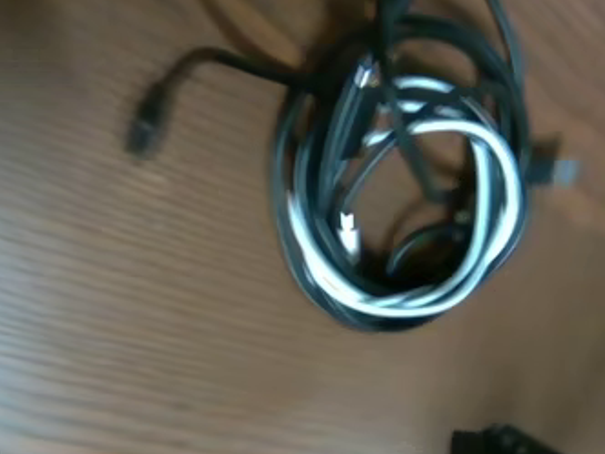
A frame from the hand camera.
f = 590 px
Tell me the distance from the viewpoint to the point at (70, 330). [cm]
Approx. 20.1 centimetres.
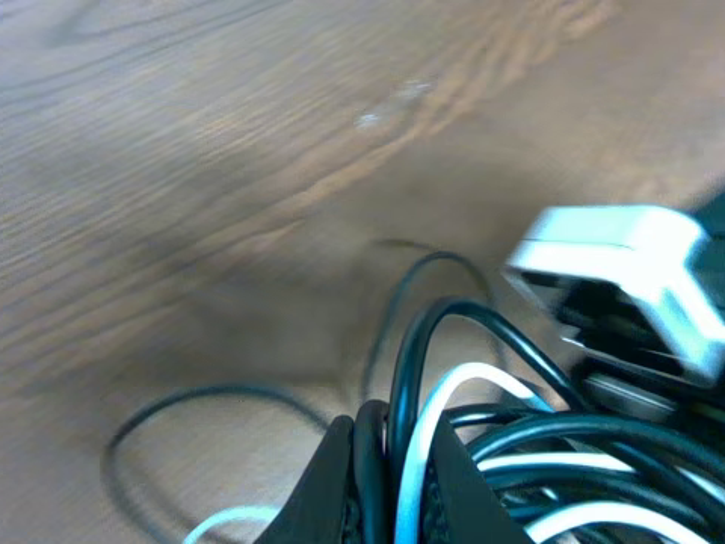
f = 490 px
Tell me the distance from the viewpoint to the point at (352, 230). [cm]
Approx. 38.3 centimetres.
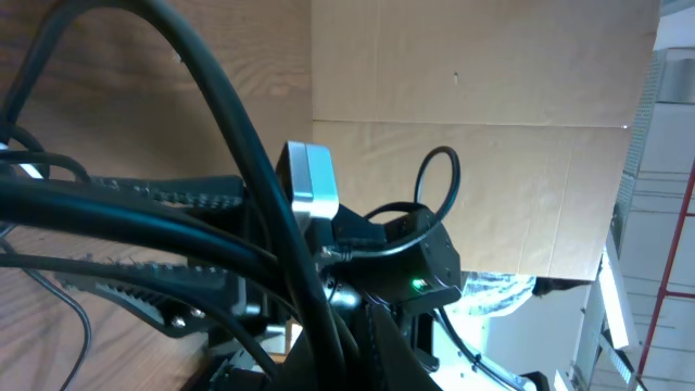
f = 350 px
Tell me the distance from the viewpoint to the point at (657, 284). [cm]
Approx. 307.3 centimetres.
